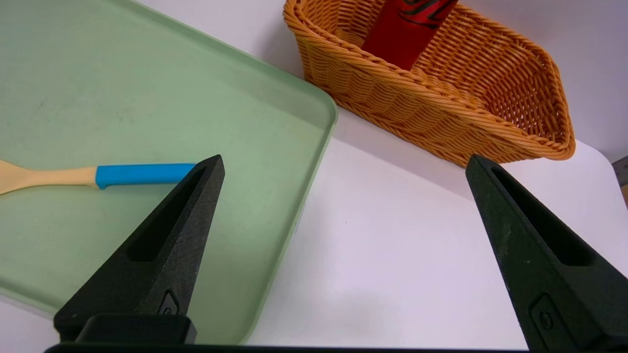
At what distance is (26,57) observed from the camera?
26.6 centimetres

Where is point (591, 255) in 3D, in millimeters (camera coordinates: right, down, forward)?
(63, 18, 73)

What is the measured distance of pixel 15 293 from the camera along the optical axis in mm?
183

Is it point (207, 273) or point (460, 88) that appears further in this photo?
point (460, 88)

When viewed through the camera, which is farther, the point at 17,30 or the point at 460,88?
the point at 460,88

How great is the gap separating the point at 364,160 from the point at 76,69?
272 mm

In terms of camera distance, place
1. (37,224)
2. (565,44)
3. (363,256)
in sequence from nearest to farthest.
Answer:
(37,224) < (363,256) < (565,44)

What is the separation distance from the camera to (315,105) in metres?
0.335

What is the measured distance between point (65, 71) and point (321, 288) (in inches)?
11.09

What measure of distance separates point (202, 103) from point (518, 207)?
0.274m

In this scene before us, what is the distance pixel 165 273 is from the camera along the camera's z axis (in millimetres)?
70

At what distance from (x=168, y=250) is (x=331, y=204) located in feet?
0.703

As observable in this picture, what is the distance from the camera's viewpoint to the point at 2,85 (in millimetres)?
246

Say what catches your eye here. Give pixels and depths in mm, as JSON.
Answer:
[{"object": "green tray", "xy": [147, 88], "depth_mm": 285}]

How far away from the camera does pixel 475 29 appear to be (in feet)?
1.253

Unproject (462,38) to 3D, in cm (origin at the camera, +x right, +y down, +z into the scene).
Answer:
(18.0, -17.3, 39.1)

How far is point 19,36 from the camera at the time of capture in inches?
10.82

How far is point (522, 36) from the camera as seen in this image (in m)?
0.378
